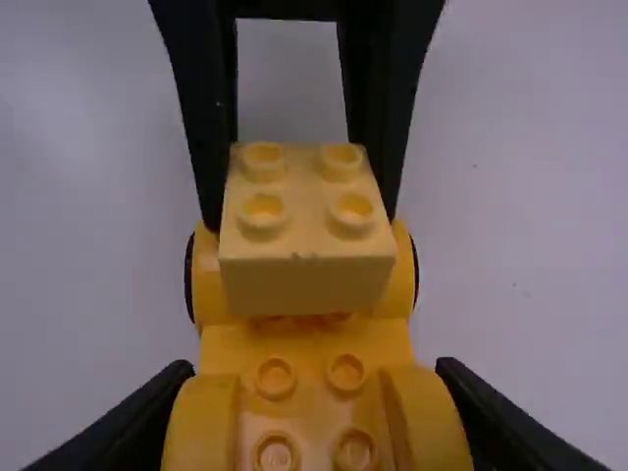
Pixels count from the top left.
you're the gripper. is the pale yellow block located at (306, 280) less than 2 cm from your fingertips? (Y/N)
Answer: N
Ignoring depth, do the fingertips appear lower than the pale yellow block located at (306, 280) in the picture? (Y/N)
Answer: Y
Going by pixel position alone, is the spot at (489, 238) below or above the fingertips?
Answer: above
